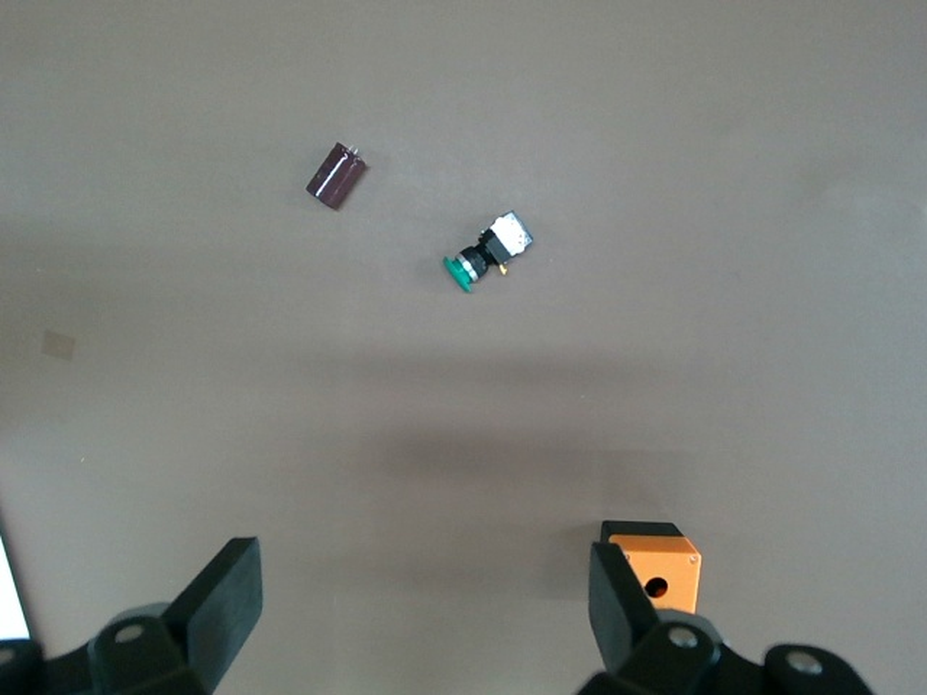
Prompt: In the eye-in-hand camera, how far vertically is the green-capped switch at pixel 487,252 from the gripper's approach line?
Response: up 106 millimeters

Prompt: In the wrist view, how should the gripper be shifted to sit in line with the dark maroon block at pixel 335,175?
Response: left 102 millimeters; up 174 millimeters

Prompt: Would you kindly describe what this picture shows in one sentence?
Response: A dark maroon cylindrical component and a small switch-like part with a green cap lie on a plain greyish surface, with black gripper fingers and an orange box-shaped object at the bottom edge.

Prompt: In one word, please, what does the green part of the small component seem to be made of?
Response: Plastic

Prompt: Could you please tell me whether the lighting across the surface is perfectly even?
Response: No, the lighting is uneven, with soft shadows across the lower middle of the surface.

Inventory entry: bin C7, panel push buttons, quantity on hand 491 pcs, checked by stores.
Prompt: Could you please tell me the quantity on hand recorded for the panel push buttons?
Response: 491 pcs

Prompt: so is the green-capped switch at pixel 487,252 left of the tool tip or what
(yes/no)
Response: no

